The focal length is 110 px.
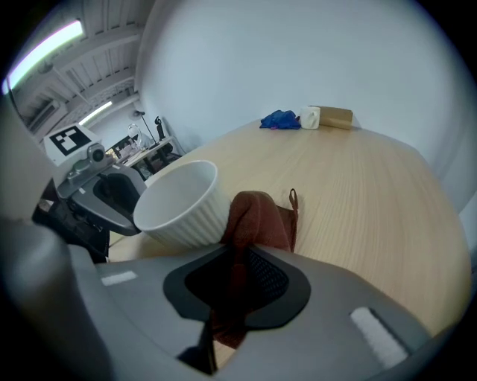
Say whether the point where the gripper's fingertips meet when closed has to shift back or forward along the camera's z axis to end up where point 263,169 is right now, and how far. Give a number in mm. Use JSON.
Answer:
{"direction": "forward", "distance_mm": 151}

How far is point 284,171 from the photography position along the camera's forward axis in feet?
0.77

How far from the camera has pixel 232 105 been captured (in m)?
0.88

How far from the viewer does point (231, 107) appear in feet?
2.97

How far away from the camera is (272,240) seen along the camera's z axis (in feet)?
0.36

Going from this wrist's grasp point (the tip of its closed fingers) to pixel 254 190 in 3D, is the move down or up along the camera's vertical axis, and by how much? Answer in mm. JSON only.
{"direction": "up", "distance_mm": 50}

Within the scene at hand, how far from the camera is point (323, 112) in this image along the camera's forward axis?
398mm

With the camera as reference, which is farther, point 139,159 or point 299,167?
point 139,159

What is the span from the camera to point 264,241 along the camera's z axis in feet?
0.35

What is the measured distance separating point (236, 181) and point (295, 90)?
2.288 ft

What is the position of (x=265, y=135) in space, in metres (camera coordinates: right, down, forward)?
(0.110, -0.223, 0.443)

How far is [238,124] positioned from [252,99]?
29.6 cm

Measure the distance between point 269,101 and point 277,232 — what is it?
2.852ft

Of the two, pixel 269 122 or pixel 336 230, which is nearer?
pixel 336 230

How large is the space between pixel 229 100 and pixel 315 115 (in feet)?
2.67

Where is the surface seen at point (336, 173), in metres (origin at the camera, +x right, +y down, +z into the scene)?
(0.204, -0.033, 0.195)

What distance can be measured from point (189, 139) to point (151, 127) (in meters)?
2.40

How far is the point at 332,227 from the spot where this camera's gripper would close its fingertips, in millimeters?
135

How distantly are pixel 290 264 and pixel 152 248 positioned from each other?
8.59 inches

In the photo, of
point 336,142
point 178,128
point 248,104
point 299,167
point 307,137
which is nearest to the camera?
point 299,167

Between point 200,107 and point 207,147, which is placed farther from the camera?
point 200,107

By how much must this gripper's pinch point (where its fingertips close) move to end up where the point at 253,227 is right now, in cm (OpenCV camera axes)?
(2.0, -1.5, 0.0)

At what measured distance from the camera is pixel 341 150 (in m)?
0.25

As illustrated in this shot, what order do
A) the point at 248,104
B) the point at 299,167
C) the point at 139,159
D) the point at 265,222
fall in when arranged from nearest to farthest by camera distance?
the point at 265,222, the point at 299,167, the point at 248,104, the point at 139,159

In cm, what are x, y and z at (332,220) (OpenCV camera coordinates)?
(13.2, 4.6, 13.0)

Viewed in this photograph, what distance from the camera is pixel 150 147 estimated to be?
4.430 feet

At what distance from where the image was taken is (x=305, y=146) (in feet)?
1.00
